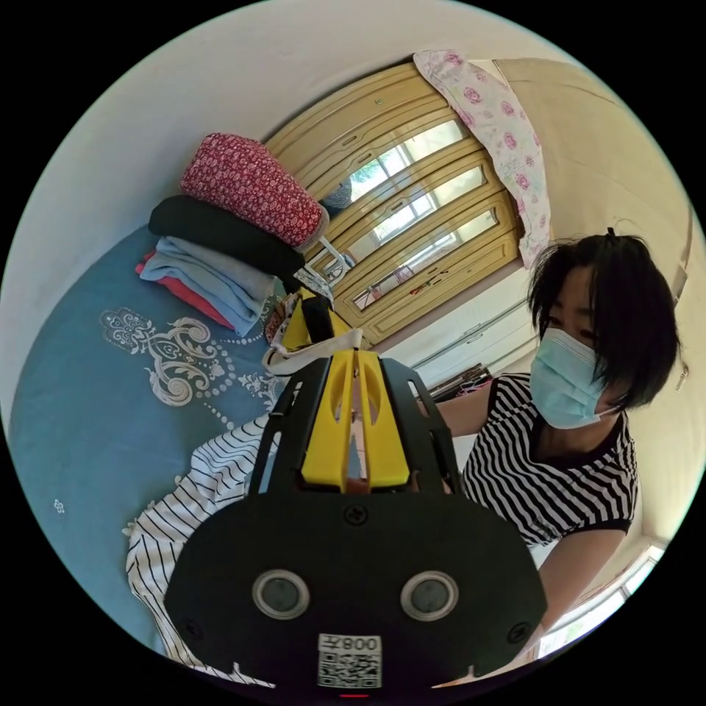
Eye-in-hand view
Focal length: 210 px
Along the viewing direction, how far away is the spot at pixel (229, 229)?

The spot at pixel (229, 229) sits about 41.0 cm away.

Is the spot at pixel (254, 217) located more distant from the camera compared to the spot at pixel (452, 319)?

No.

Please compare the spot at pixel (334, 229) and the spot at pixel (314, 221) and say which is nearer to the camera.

The nearer one is the spot at pixel (314, 221).

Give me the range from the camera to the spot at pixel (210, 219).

It's roughly 37.5 cm from the lens.

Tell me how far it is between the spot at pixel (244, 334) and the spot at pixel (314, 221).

roughly 39.2 cm

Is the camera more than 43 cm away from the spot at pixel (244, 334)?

Yes.

